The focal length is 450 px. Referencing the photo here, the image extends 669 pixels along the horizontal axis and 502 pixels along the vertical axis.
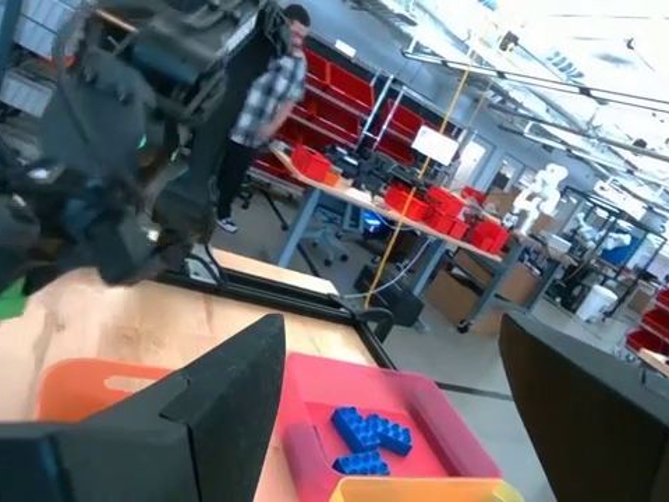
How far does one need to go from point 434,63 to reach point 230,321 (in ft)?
16.925

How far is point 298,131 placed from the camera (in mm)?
4465

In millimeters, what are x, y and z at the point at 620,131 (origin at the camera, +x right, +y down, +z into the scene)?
(3231, -1343, 4951)

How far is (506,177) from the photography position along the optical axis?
17.366 ft

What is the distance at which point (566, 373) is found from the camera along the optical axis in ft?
0.253

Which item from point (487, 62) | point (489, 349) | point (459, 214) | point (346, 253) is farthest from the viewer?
point (487, 62)

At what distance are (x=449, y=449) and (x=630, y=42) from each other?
4.888 metres

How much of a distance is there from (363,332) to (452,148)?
3.767 m

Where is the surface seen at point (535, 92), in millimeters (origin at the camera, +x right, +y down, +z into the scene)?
(2349, -1842, 5166)

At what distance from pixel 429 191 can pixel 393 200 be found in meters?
0.294

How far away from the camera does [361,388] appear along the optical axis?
621 mm

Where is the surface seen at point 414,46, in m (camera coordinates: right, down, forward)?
(0.911, -2.311, 5.078)

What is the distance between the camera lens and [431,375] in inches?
109.99

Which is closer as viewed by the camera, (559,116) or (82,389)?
(82,389)

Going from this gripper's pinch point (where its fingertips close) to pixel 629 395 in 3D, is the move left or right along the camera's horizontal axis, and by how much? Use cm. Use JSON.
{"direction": "right", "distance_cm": 2.9}

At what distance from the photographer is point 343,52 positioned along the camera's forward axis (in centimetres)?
479.7

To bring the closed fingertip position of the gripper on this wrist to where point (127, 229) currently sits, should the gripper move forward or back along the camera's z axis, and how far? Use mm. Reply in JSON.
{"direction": "forward", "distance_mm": 271}

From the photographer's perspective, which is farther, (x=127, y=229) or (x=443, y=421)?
(x=443, y=421)

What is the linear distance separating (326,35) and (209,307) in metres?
4.603

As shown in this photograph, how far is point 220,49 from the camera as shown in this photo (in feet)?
1.298

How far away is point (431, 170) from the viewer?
4522mm

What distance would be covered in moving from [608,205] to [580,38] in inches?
71.57

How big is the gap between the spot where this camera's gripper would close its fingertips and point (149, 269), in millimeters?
329

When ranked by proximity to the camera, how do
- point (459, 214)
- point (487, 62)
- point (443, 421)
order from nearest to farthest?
point (443, 421), point (459, 214), point (487, 62)

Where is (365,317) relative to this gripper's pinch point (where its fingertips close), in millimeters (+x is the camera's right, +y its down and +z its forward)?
(47, 108, 754)

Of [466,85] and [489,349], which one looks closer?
[489,349]

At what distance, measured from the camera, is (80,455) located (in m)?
0.039
